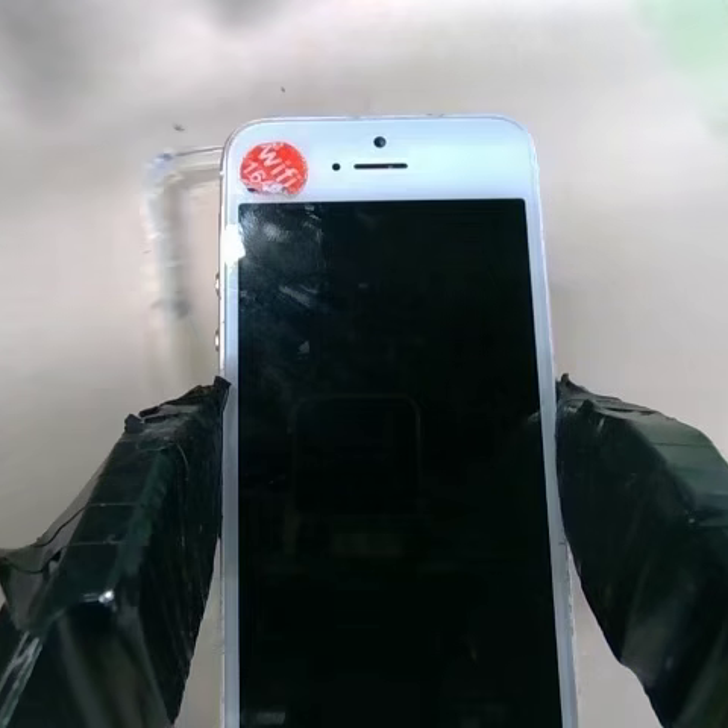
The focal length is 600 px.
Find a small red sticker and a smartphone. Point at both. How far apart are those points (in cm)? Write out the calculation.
Small red sticker: at (275, 167), depth ≈ 10.7 cm
Smartphone: at (396, 567), depth ≈ 9.2 cm
Gap across the image ≈ 7.0 cm
Depth gap = 10.7 - 9.2 = 1.5 cm
Distance = sqrt(gap across the image^2 + depth gap^2) = sqrt(7.0^2 + 1.5^2) = 7.2 cm
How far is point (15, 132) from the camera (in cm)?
14.8
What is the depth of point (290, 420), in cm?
9.8
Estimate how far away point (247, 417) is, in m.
0.098
